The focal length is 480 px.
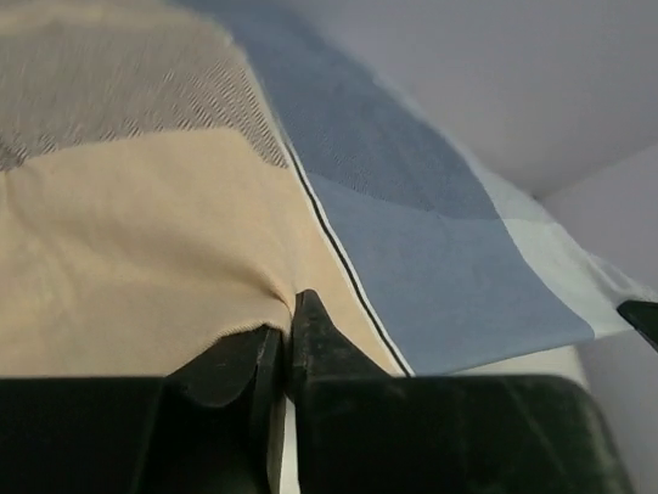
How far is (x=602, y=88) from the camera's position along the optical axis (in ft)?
2.131

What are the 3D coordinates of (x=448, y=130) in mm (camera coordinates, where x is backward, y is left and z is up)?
(-695, -173, 169)

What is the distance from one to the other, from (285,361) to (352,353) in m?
0.013

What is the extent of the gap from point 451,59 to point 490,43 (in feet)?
0.151

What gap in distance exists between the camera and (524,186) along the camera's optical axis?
0.864 meters

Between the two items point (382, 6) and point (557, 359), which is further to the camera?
point (557, 359)

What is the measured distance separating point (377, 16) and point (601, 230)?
1.873ft

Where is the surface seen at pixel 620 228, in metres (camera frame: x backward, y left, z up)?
(-0.806, -0.487, 0.032)

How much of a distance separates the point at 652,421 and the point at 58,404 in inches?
34.95

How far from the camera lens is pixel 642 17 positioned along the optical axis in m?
0.551

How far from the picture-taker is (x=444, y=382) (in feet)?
0.115

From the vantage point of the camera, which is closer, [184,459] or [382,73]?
[184,459]

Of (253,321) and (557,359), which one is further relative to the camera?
(557,359)

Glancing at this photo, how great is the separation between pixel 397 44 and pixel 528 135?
29.8 cm

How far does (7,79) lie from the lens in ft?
0.876

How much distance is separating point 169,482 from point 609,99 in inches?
30.93

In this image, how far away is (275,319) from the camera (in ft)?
0.374

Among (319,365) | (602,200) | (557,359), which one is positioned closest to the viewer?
(319,365)

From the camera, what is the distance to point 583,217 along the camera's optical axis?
2.816ft

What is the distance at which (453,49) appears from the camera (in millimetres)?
560

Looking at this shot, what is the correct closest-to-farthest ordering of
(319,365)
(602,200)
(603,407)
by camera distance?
1. (319,365)
2. (603,407)
3. (602,200)

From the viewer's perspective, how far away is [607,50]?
1.933ft

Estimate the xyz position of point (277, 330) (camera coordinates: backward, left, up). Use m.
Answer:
(-0.107, 0.012, -0.019)
